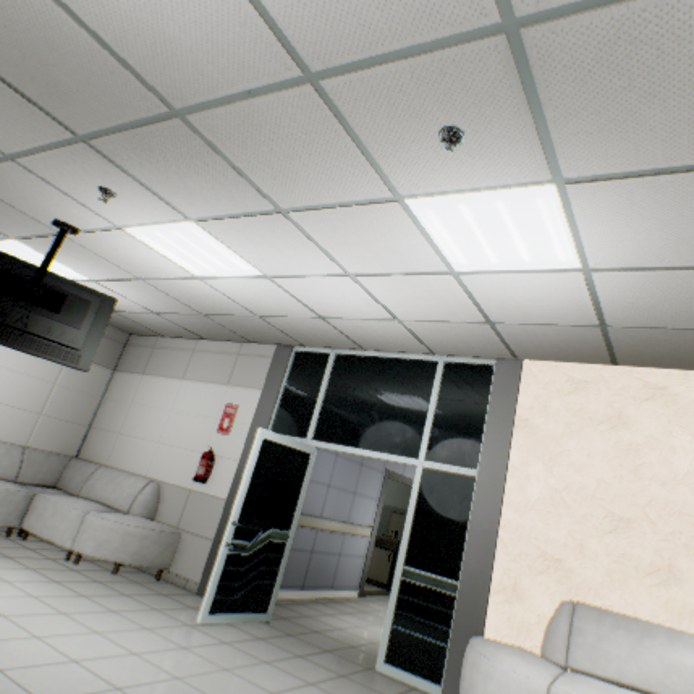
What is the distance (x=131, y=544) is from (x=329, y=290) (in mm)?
4211

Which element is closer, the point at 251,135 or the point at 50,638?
the point at 251,135

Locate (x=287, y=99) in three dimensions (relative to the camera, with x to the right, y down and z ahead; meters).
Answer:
(-0.31, -1.31, 2.69)

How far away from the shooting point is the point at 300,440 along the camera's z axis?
22.3ft

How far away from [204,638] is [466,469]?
2.95 m

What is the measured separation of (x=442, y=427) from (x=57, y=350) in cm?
406

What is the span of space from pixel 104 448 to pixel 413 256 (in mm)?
6897

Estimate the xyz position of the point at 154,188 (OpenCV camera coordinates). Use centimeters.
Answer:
(-146, -123, 405)

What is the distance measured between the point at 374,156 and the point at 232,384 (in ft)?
18.0

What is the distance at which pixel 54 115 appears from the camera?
347 cm

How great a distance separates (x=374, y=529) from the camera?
9.61 m

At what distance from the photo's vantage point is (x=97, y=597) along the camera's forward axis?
559cm

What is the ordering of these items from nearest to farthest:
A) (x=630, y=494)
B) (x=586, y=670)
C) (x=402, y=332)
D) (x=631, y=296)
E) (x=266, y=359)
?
(x=631, y=296) < (x=586, y=670) < (x=630, y=494) < (x=402, y=332) < (x=266, y=359)

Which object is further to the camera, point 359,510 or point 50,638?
point 359,510

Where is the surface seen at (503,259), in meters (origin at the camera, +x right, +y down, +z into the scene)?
(1.15, -0.64, 3.64)

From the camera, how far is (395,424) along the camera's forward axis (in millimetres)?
6197

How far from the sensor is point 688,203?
257 centimetres

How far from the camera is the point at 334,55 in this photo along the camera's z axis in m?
2.33

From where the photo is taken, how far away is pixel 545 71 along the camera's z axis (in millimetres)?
2076

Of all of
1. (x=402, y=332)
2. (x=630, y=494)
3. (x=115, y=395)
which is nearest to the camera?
(x=630, y=494)

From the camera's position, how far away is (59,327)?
5.39 metres

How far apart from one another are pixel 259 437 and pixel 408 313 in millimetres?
2239

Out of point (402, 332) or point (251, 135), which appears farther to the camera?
point (402, 332)
